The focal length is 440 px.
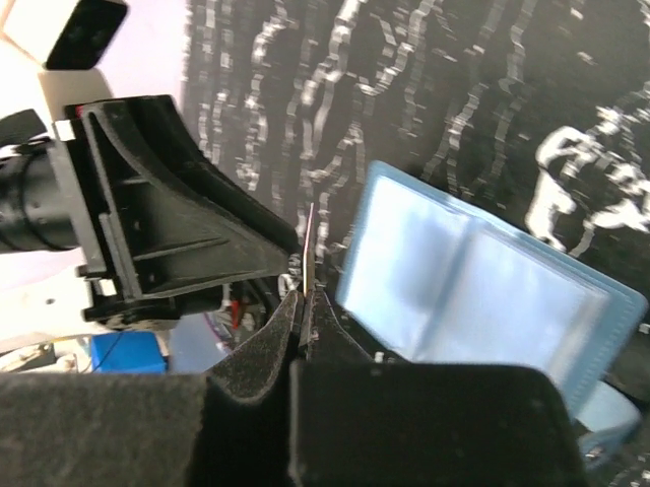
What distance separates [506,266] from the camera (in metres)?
0.201

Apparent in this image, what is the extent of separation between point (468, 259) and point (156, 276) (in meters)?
0.162

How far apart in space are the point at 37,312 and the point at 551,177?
0.442 m

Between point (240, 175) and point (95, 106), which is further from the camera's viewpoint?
point (240, 175)

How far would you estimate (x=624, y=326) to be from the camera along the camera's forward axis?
0.168 meters

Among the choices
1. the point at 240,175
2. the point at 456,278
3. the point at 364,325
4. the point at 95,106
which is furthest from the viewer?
the point at 240,175

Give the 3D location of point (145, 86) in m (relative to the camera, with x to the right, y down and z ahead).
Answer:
(-0.263, -0.230, 0.647)

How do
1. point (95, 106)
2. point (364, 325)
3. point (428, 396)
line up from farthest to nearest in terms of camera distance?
point (364, 325), point (95, 106), point (428, 396)

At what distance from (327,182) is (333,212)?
0.025 metres

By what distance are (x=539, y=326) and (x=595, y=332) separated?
0.022 metres

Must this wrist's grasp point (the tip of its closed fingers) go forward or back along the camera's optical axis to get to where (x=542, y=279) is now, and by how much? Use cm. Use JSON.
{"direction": "forward", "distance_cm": 3.8}

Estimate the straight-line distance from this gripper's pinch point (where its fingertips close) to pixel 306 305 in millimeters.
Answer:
22

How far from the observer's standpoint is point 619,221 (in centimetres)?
17.0

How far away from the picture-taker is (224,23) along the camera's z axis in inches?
19.23

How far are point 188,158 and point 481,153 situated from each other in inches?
6.20

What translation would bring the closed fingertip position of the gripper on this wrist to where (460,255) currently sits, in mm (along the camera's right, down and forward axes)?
(76, -13, 75)

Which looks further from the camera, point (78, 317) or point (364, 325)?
point (78, 317)

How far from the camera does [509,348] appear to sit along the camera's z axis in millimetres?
202

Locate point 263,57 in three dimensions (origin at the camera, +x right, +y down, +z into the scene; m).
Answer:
(-0.058, -0.175, 0.415)

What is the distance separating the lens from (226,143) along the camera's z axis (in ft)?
1.663

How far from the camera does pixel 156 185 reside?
0.699 ft

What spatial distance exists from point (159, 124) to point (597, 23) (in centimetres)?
21.1

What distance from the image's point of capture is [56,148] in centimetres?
20.8

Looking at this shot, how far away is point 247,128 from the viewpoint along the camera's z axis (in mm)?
457

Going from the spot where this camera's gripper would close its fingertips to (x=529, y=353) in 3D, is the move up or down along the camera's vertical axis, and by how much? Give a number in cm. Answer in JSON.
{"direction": "down", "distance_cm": 3.0}

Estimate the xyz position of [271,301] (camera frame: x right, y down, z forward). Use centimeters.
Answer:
(-5.4, 6.0, 45.0)

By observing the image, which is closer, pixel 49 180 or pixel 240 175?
pixel 49 180
